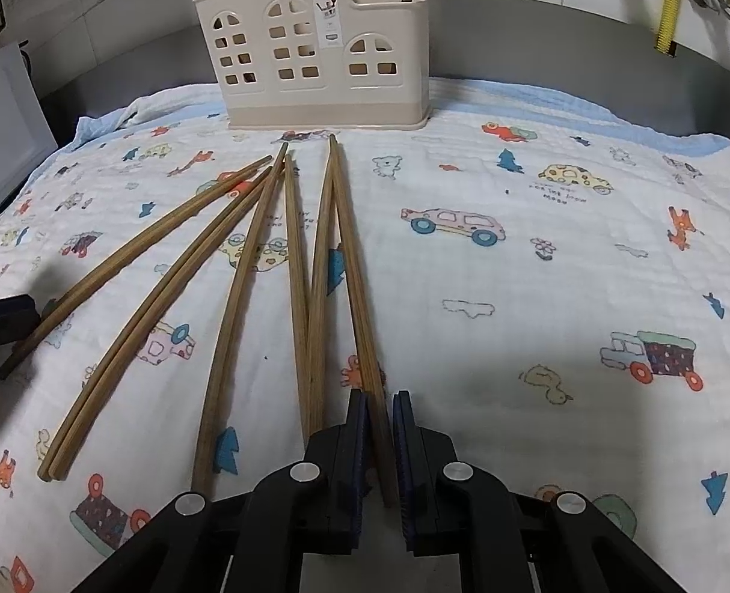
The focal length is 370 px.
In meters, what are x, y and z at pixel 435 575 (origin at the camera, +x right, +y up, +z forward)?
(0.021, -0.085, 0.088)

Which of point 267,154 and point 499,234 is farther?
point 267,154

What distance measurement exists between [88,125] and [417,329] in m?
0.632

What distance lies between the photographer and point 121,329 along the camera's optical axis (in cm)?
16.8

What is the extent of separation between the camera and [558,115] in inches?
11.56

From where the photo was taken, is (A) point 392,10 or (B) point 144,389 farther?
(A) point 392,10

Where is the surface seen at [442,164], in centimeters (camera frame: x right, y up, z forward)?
(5.1, 8.8, 23.3)

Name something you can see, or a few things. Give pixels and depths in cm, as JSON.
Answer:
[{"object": "cream utensil holder", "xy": [325, 57], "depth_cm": 24.2}, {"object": "printed cloth", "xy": [557, 321], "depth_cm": 14.5}, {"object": "loose chopsticks", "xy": [231, 316], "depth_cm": 16.0}]

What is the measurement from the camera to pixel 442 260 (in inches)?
6.88

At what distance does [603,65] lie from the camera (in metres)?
0.275

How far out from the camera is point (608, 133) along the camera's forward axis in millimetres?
269

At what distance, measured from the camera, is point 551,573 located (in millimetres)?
53

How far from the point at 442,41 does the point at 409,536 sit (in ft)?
1.340

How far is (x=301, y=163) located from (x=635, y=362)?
0.778ft

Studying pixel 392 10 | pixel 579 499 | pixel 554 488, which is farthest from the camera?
pixel 392 10

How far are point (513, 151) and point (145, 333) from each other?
0.869ft

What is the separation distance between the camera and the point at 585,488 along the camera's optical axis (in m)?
0.098

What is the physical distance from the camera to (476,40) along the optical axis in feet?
0.994
